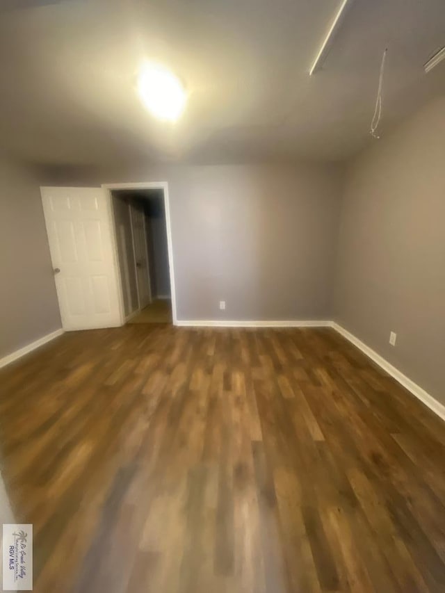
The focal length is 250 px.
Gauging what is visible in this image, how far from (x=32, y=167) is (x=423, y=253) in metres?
4.68

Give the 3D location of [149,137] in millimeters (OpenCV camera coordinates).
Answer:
(-761, -1644, 2576)

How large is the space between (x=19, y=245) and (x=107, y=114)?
7.13 feet

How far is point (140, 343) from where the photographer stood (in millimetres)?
3418

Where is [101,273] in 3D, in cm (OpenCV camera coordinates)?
(-191, -36, 390)

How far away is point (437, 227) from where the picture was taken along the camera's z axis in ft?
6.57

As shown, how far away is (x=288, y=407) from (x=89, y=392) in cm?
184

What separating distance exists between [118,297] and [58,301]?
0.88 m

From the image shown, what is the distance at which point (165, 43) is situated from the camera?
136cm

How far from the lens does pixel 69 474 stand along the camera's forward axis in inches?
59.5

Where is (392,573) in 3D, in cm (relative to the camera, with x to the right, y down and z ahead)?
(71, 116, 104)

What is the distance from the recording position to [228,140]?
2.69 meters

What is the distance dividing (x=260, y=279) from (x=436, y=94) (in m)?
2.53

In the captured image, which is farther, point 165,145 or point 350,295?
point 350,295

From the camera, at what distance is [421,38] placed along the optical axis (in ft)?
4.41

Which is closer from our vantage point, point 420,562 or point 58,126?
point 420,562

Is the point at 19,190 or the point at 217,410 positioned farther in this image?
the point at 19,190

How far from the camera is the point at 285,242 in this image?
3.71 metres

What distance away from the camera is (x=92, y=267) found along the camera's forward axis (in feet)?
12.7

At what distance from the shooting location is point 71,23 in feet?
3.98

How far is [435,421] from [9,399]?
3.60 m

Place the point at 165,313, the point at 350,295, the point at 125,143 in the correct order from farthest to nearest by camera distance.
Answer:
the point at 165,313, the point at 350,295, the point at 125,143

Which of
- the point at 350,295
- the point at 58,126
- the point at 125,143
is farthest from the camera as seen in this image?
the point at 350,295
